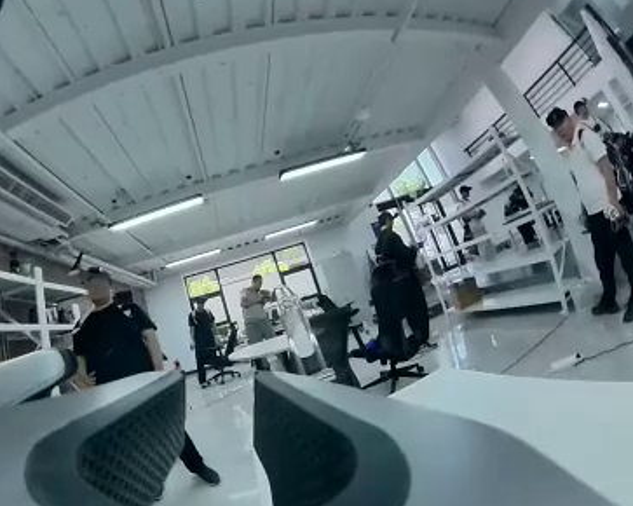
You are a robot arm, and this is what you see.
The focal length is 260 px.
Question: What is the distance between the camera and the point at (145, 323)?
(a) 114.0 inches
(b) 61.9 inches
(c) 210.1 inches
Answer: b

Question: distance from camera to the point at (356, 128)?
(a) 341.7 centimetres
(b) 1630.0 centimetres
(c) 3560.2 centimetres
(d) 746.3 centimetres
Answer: a

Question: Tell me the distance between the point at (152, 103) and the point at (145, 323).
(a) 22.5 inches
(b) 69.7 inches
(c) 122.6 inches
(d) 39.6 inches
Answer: b

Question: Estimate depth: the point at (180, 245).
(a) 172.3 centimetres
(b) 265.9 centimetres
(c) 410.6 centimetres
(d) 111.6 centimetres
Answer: c

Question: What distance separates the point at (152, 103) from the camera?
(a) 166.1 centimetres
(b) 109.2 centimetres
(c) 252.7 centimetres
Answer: a

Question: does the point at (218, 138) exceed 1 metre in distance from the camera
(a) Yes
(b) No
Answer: a

